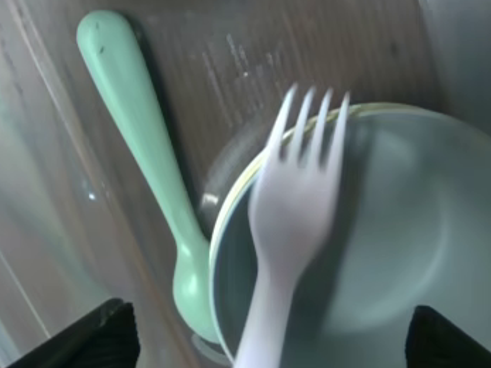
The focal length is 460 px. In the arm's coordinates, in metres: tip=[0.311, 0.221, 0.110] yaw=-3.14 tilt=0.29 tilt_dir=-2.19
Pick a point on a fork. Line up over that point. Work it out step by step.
Fork: at (296, 186)
Spot straight below the gripper: (235, 242)
Gap right in the image ≈ 0.020 m
Gap up in the image ≈ 0.020 m
Image right, in the arm's axes = (cos(yaw), sin(yaw)) = (cos(-3.14), sin(-3.14)) = (-1.000, -0.002)
Image up, in the arm's axes = (-sin(yaw), cos(yaw)) = (0.002, -1.000)
Move = gap right * image right + gap up * image up = 0.020 * (-1.000, -0.002) + 0.020 * (0.002, -1.000) = (-0.020, -0.020) m
New position = tip + move = (0.311, 0.221) + (-0.020, -0.020) = (0.291, 0.201) m
Length of the move = sqrt((-0.020)^2 + (-0.020)^2) = 0.028 m
Already lined up (within 0.02 m)? 0.028 >= 0.02, so no
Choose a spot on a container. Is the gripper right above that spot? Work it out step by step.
Container: at (473, 19)
Spot straight below the gripper: (235, 242)
Gap right in the image ≈ 0.115 m
Gap up in the image ≈ 0.082 m
Image right, in the arm's axes = (cos(yaw), sin(yaw)) = (cos(-3.14), sin(-3.14)) = (-1.000, -0.002)
Image up, in the arm's axes = (-sin(yaw), cos(yaw)) = (0.002, -1.000)
Move = gap right * image right + gap up * image up = 0.115 * (-1.000, -0.002) + 0.082 * (0.002, -1.000) = (-0.115, -0.082) m
New position = tip + move = (0.311, 0.221) + (-0.115, -0.082) = (0.196, 0.139) m
Length of the move = sqrt((-0.115)^2 + (-0.082)^2) = 0.141 m
Lined up (within 0.02 m)? 0.141 >= 0.02, so no
